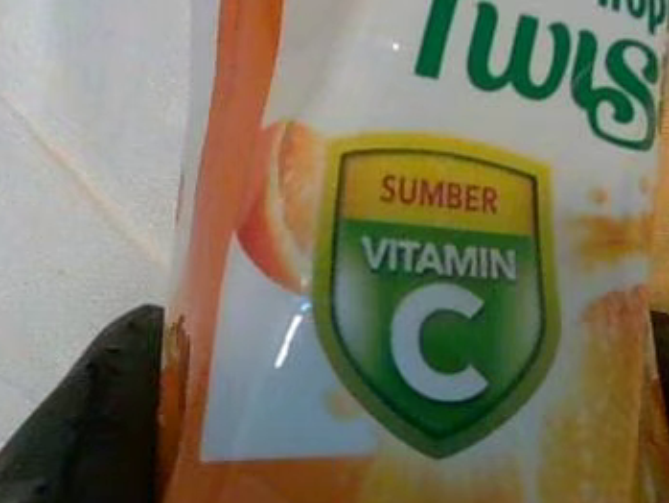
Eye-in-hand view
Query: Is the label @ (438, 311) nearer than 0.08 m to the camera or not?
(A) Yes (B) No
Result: A
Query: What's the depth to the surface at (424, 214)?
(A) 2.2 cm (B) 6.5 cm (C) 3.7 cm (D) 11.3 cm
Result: B
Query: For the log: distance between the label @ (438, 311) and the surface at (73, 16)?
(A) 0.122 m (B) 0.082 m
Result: B
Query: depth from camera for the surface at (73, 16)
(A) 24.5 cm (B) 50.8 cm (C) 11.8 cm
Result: C
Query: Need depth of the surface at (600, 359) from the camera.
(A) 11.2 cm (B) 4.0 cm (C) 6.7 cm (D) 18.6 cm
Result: C
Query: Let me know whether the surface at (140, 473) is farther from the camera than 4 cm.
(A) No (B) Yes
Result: B
